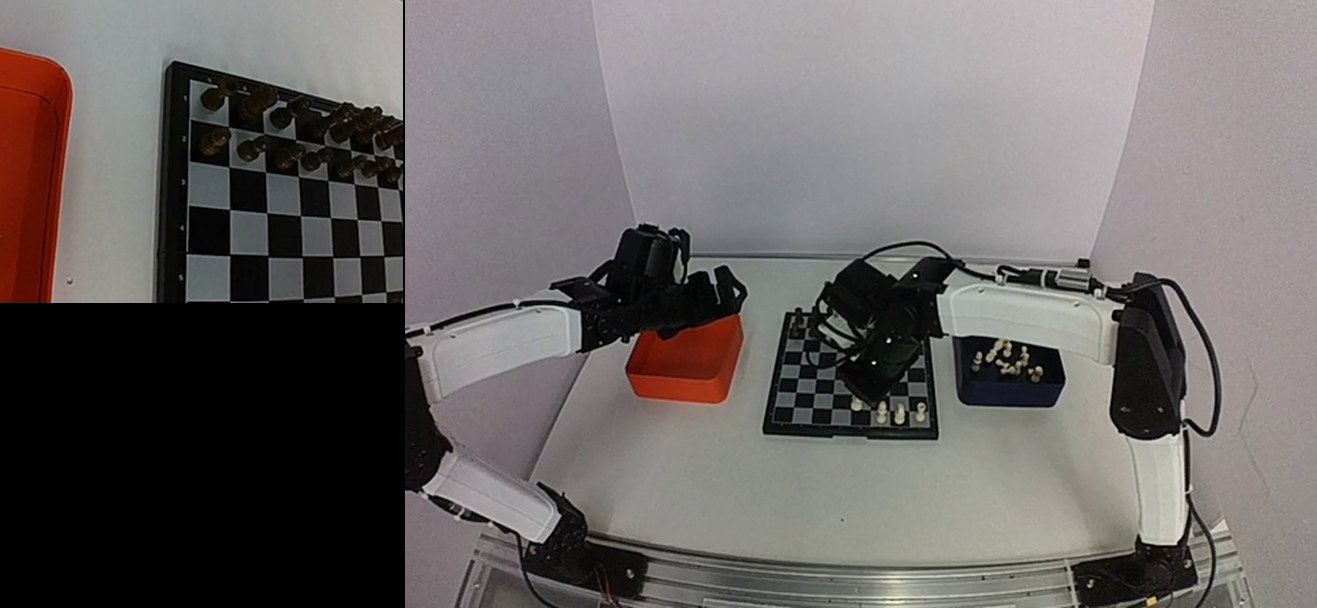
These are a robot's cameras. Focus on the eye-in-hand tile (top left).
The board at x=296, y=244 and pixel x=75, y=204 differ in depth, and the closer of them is pixel x=75, y=204.
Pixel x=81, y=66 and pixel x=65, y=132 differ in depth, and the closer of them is pixel x=65, y=132.
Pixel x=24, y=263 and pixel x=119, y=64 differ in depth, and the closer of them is pixel x=24, y=263.
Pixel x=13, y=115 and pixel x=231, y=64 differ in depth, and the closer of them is pixel x=13, y=115.
